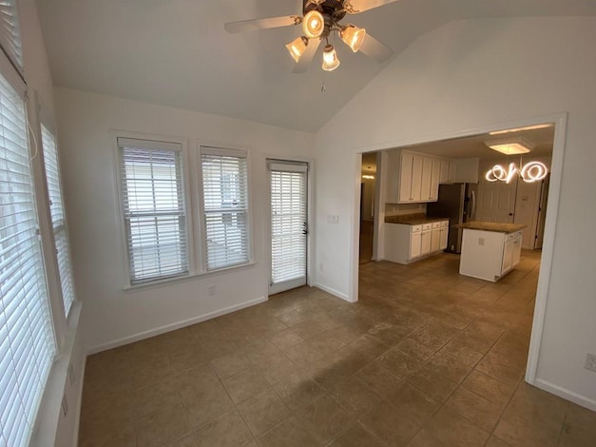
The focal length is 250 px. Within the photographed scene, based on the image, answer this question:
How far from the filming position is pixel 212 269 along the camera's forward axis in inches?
123

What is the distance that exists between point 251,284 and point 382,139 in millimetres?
2538

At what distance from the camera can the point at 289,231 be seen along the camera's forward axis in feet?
12.7

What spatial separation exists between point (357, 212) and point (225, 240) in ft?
5.94

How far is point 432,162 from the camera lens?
617 cm

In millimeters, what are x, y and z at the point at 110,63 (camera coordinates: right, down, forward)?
(-1538, -1314, 2062)

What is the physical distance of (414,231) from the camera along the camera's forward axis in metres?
5.54

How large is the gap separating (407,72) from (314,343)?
3066mm

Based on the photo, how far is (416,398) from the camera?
1.98 m

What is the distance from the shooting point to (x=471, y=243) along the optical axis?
470cm

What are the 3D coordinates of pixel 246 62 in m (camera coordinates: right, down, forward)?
(-0.49, -1.52, 2.38)

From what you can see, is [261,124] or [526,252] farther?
[526,252]

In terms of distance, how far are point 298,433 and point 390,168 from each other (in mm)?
5215

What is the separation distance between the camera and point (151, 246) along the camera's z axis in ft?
8.91

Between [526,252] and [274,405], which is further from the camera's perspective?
[526,252]

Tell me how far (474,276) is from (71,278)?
5806 millimetres

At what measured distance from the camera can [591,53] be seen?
67.4 inches

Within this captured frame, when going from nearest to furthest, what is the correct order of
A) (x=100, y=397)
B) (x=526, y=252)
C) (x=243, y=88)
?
(x=100, y=397) → (x=243, y=88) → (x=526, y=252)

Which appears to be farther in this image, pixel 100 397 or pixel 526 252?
pixel 526 252

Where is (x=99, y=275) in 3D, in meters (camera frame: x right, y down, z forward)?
(-1.95, 0.51, 2.46)

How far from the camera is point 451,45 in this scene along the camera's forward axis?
238cm

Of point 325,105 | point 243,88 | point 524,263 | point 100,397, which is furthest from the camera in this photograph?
point 524,263

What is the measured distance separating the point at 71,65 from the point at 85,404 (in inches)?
104
